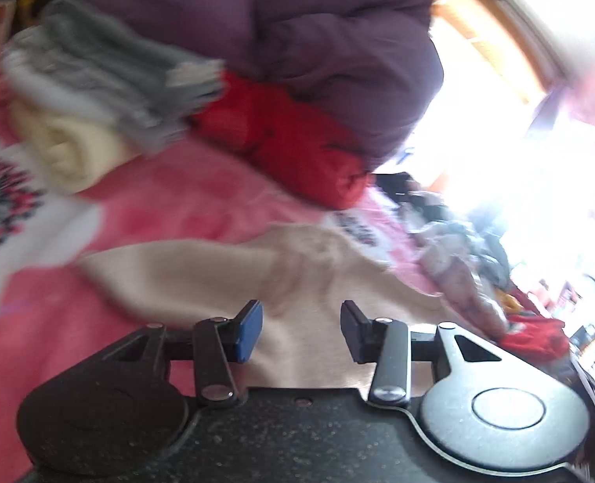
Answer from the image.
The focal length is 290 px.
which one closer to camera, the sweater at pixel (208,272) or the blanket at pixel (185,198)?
Out of the sweater at pixel (208,272) and the blanket at pixel (185,198), closest to the camera is the sweater.
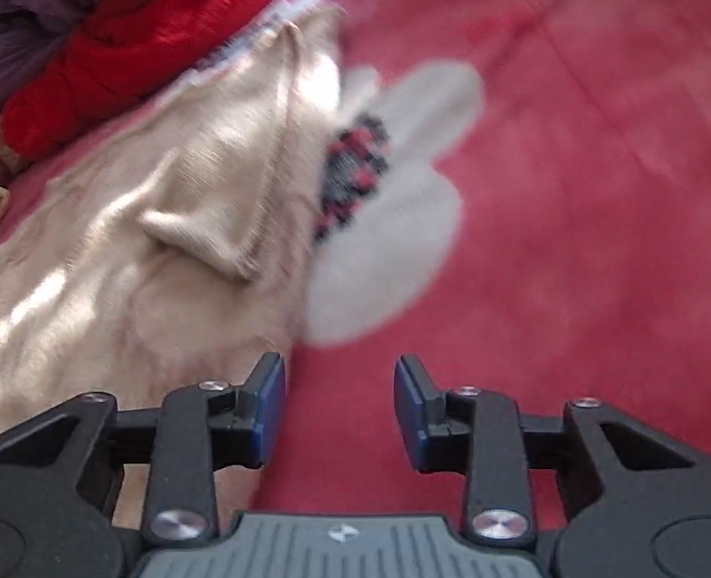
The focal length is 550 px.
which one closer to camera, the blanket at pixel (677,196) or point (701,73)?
Out of the blanket at pixel (677,196) and point (701,73), closest to the camera is the blanket at pixel (677,196).
